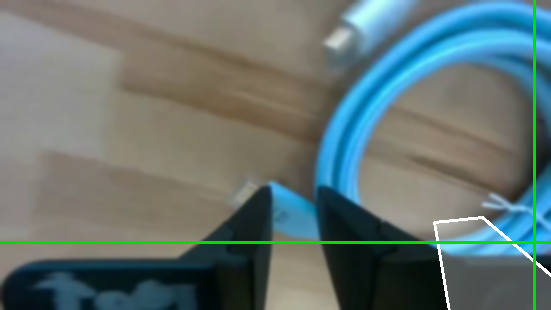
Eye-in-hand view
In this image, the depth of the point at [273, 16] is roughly 4.4 in.
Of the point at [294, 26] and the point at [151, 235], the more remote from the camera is the point at [151, 235].
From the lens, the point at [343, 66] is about 4.8 in away.
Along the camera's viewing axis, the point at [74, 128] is 4.5 in out.
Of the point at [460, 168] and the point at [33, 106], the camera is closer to the point at [33, 106].
